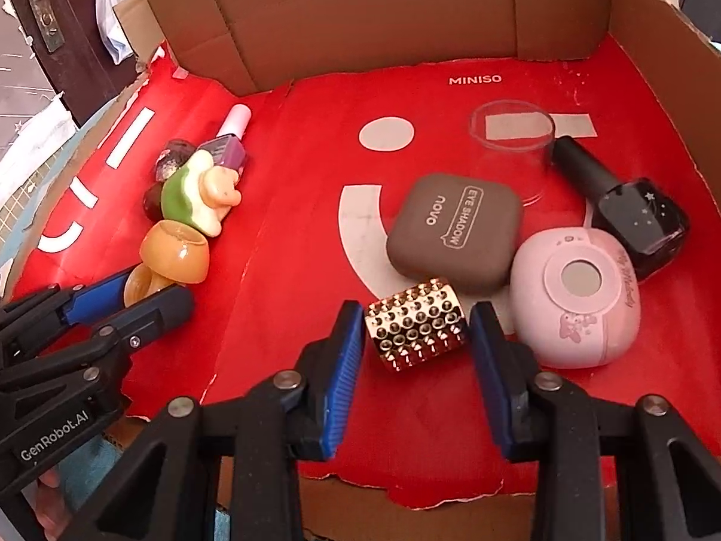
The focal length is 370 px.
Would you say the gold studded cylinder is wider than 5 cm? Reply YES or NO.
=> NO
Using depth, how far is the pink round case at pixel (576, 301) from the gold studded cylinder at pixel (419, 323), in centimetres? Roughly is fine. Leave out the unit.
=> 5
